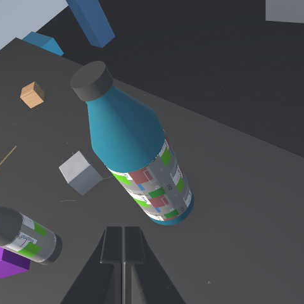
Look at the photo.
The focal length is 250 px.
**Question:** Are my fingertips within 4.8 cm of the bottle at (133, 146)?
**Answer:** no

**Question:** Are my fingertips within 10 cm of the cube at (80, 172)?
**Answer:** no

